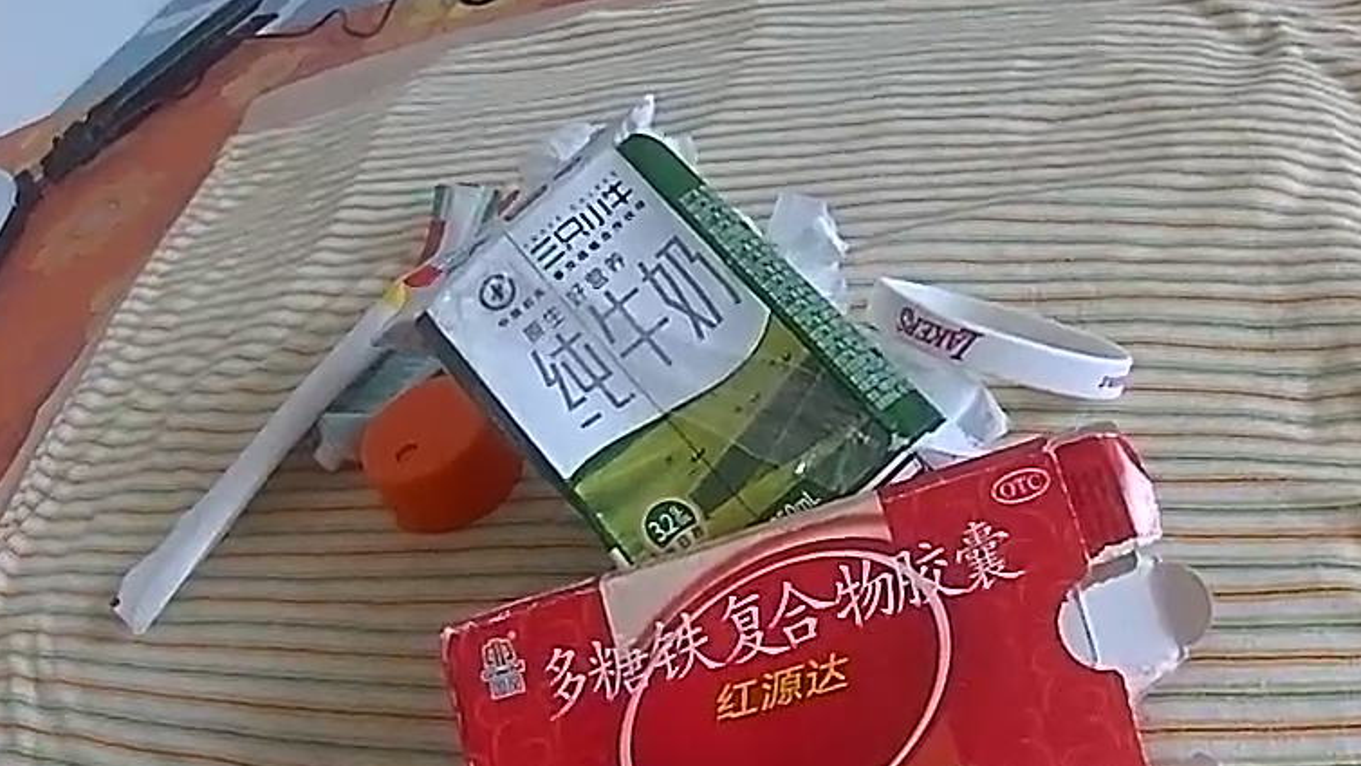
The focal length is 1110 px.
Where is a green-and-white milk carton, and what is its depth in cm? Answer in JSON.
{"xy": [674, 353], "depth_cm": 26.1}
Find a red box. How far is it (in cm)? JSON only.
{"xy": [800, 698], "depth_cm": 22.0}
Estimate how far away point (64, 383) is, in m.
0.437
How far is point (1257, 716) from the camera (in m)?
0.238
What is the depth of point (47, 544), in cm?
35.3
